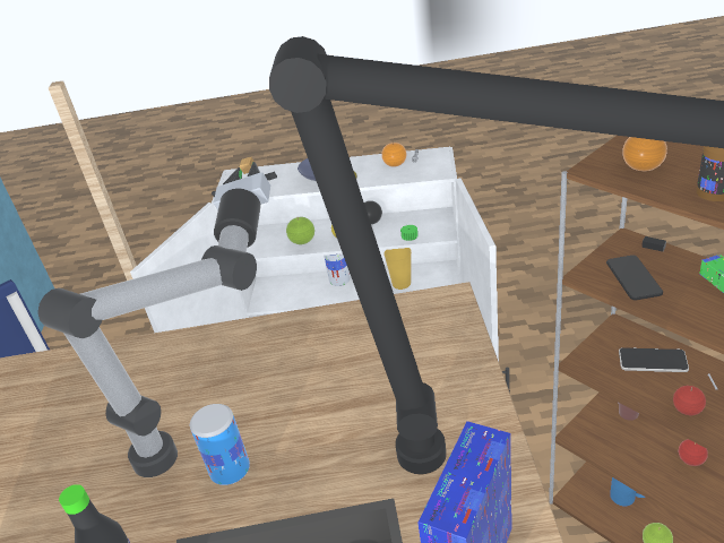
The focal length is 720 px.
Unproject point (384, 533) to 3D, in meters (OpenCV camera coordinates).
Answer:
(0.031, 0.366, 0.999)

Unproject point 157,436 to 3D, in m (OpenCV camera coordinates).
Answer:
(-0.327, 0.264, 1.149)

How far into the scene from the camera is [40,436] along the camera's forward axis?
126.7cm

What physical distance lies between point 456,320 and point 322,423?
0.34 m

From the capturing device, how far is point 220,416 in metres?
1.08

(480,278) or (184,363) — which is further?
(480,278)

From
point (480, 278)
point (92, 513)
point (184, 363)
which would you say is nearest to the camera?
point (92, 513)

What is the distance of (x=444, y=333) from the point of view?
1343 millimetres

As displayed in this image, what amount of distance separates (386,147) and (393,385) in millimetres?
970

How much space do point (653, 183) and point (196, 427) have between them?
37.33 inches

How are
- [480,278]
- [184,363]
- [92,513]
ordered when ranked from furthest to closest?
[480,278] → [184,363] → [92,513]

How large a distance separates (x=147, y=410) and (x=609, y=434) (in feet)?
4.26

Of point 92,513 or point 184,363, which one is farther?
point 184,363

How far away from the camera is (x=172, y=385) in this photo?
1.33 m

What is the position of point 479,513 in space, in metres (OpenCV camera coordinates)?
(0.132, 0.272, 0.805)

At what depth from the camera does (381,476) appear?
1.10 metres

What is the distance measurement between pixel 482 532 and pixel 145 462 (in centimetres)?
57.2

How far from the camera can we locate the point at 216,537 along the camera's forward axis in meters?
0.96

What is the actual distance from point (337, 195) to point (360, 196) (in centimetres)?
3.3

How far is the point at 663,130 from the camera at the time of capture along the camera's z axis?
27.21 inches

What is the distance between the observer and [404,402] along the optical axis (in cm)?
102.0

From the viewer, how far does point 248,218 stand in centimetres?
110.5
